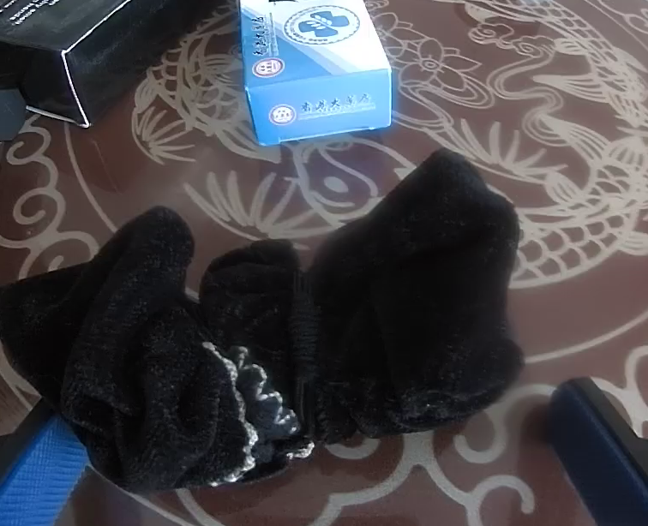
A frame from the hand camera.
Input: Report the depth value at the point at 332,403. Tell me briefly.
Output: About 9.3 cm from the camera.
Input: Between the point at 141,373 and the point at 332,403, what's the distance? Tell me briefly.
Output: Looks like 3.4 cm.
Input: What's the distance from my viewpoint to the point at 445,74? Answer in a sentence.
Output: The point at 445,74 sits about 17.7 cm away.
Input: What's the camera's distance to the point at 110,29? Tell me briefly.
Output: Roughly 14.5 cm.
